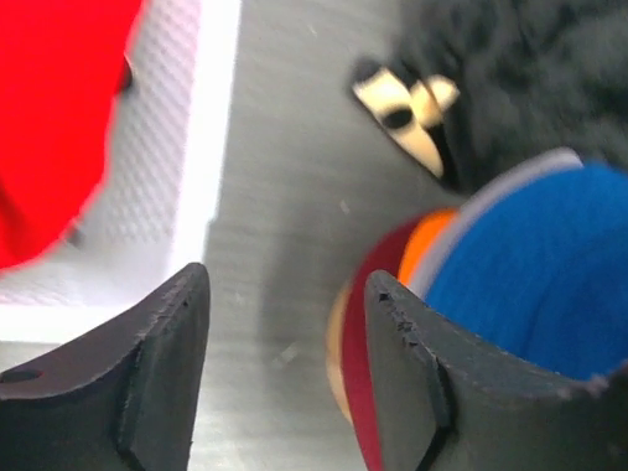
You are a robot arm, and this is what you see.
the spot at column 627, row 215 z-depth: 26.1 cm
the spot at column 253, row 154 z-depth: 39.4 cm
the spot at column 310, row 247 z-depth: 41.2 cm
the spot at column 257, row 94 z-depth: 39.9 cm
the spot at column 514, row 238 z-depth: 27.2 cm
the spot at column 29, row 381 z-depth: 6.8 cm
